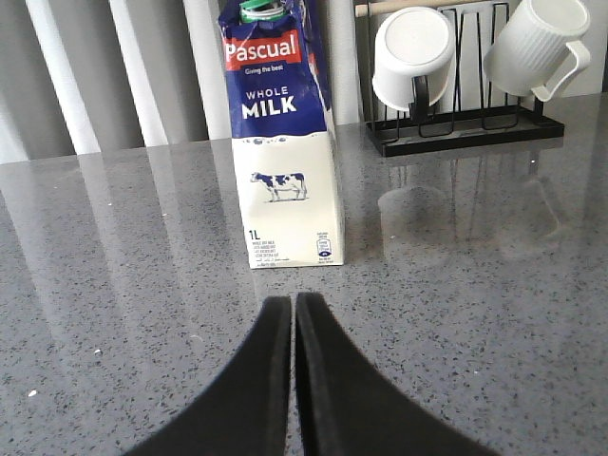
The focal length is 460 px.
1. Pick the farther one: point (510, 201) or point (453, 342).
Point (510, 201) lies farther out.
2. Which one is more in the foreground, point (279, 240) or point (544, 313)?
Point (544, 313), by the look of it.
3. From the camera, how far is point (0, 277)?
About 40.8 cm.
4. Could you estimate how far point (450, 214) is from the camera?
About 42.6 cm.
